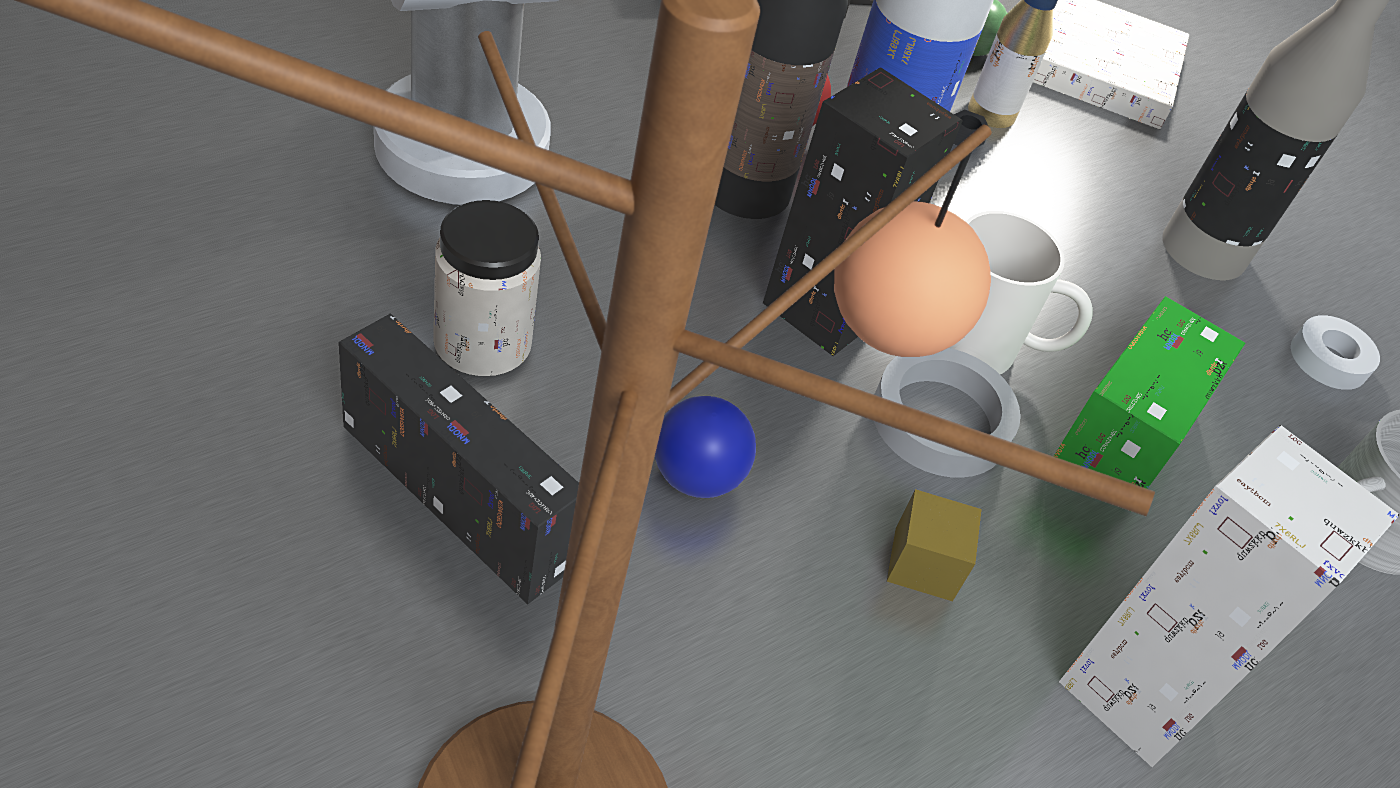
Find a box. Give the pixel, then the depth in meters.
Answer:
[1113, 60], 1.243 meters

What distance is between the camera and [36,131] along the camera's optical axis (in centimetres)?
96.7

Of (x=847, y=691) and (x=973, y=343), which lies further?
(x=973, y=343)

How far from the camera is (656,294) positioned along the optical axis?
36.7 cm

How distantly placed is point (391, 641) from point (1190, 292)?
0.72 metres

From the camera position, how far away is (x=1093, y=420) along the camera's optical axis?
883 millimetres

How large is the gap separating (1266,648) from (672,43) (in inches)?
20.56

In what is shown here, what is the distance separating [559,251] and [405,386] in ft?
0.82

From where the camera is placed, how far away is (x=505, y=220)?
83.3 cm

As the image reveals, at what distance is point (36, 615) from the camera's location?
2.360ft

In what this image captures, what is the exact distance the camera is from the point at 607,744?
713 mm

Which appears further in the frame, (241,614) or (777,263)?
(777,263)

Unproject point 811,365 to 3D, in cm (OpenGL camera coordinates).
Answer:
(8.2, 2.1, -94.8)

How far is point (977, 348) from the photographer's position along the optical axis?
0.95 metres

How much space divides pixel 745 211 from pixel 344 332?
0.34 m

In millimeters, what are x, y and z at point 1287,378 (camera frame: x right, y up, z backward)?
(472, 12, -1030)

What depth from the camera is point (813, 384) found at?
374 millimetres

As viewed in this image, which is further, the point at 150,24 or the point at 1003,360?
the point at 1003,360
